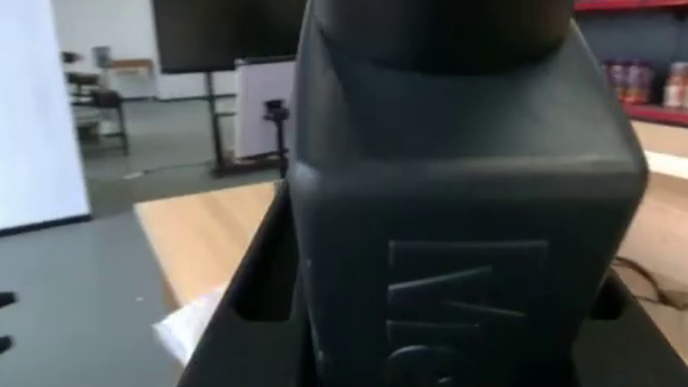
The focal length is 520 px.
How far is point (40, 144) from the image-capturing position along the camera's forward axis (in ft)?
10.72

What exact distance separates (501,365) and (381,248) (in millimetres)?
29

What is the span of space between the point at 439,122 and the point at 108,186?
4.67 m

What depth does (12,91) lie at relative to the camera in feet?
10.30

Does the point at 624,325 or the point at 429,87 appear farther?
the point at 624,325

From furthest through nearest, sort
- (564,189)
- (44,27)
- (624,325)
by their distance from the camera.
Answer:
(44,27), (624,325), (564,189)

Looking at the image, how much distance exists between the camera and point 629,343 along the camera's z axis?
76 mm

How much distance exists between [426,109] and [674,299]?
621 millimetres

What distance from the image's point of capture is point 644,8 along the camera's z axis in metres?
1.93

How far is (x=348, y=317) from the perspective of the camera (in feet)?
0.22

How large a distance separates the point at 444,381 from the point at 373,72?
1.79 inches

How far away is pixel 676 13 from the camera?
1850 mm

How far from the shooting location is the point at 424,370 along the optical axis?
0.07 m

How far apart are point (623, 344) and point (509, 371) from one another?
0.061 ft

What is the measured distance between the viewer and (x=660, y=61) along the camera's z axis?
1936 millimetres

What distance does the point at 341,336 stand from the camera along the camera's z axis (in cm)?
6.9

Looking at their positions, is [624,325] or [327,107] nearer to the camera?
[327,107]

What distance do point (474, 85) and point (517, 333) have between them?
0.03 m

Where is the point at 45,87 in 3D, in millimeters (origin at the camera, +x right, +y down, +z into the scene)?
(-1777, -638, 3212)

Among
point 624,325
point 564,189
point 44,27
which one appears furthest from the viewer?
point 44,27

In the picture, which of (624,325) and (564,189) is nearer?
(564,189)

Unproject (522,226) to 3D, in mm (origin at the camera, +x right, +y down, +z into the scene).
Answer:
(19, 4, 55)

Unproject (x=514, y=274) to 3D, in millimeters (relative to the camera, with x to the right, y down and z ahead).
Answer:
(20, 9, 60)
